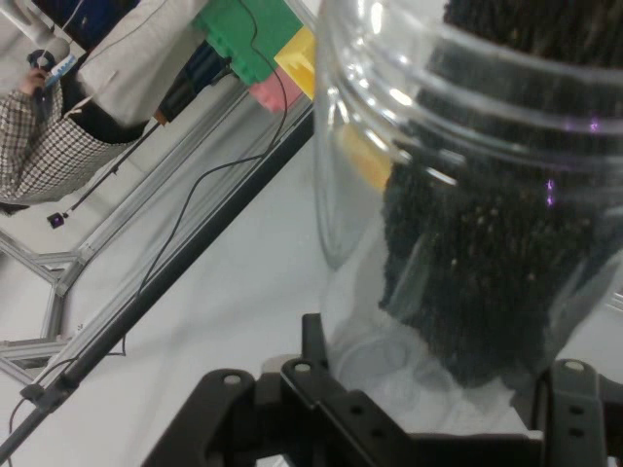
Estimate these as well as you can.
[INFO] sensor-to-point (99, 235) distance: 287 centimeters.
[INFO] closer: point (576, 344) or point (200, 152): Point (576, 344).
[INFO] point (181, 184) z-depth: 265 centimeters.
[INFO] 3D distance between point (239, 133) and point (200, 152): 33 centimeters.
